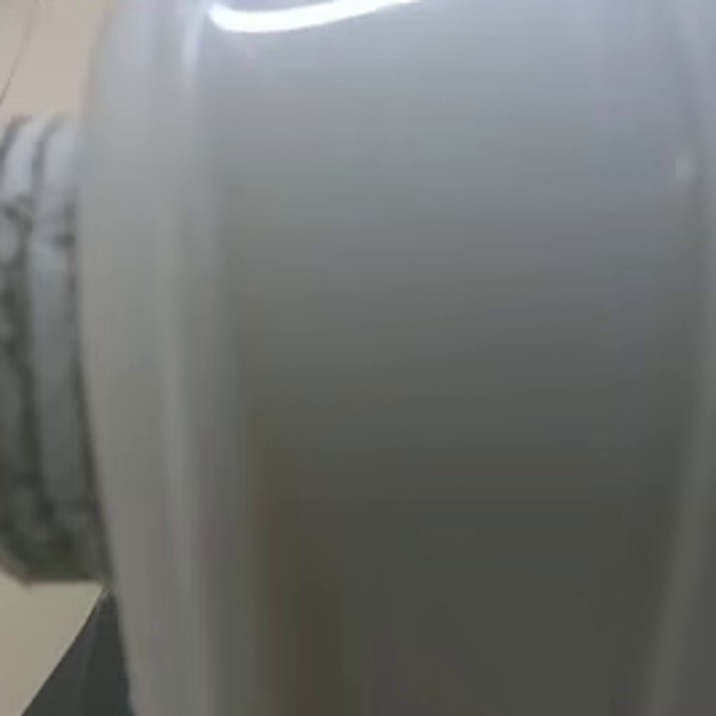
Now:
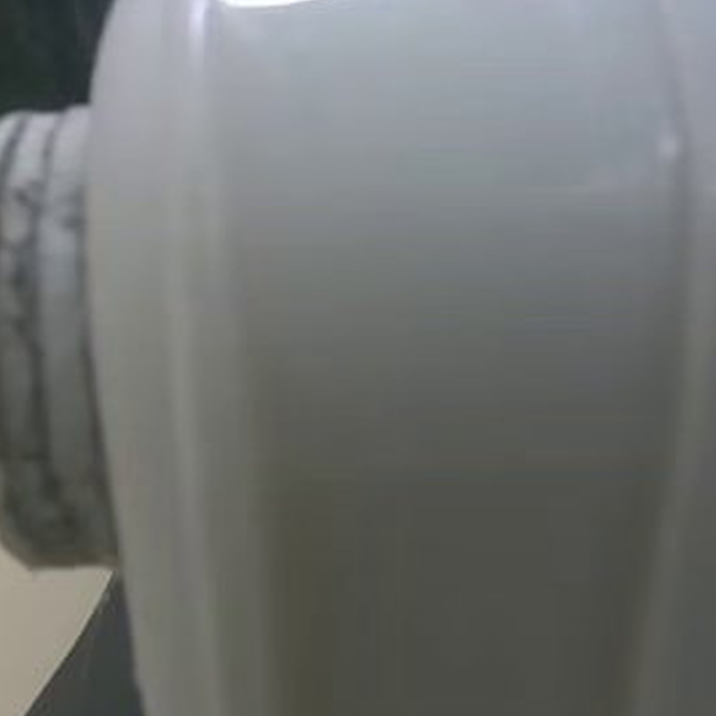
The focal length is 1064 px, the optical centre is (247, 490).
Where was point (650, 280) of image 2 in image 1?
moved
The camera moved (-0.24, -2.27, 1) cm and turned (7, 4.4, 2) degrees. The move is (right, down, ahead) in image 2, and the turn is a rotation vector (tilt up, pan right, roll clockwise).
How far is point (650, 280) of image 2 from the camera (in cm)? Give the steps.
In image 1: it moved, so can't triangulate
Depth by eye ≈ 5.2 cm
